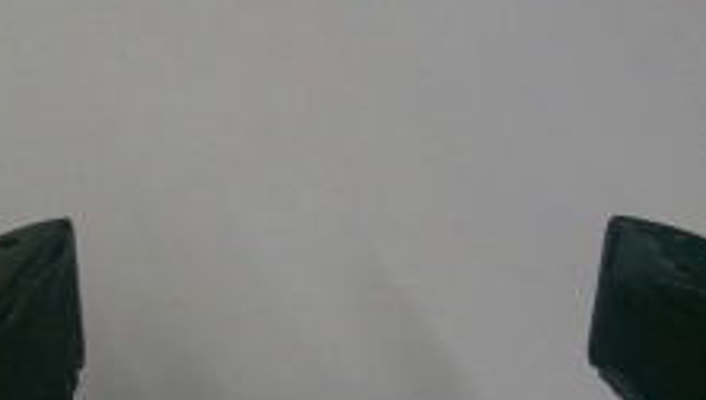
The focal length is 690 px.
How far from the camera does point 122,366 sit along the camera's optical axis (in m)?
0.13

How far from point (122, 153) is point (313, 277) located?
5.5 cm

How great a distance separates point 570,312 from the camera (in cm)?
19.9

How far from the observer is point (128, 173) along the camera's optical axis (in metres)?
0.16

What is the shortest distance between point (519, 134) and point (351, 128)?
0.07m

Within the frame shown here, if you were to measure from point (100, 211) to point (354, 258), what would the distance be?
0.06 metres

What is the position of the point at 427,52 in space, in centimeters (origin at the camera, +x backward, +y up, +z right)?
(-24.7, 5.2, 2.5)

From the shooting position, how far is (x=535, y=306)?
194 mm

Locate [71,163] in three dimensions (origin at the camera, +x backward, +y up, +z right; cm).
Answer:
(-15.4, 0.8, -6.5)

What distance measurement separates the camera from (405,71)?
23.4 centimetres

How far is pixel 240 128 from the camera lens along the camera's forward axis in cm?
18.4

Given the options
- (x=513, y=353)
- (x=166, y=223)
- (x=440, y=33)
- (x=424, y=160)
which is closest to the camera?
(x=166, y=223)

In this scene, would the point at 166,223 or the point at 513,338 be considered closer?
the point at 166,223

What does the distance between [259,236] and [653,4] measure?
0.921 feet

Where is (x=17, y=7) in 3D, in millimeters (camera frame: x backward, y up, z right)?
(-174, 51, -88)

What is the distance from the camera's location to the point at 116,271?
0.469 feet

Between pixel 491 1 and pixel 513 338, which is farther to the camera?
pixel 491 1

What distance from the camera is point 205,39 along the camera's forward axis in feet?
0.65

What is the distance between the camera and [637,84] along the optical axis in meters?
0.30

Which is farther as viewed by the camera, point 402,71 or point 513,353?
point 402,71

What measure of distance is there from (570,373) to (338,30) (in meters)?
0.13

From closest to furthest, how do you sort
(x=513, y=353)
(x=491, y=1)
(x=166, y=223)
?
(x=166, y=223) < (x=513, y=353) < (x=491, y=1)

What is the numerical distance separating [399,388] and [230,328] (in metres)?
0.04
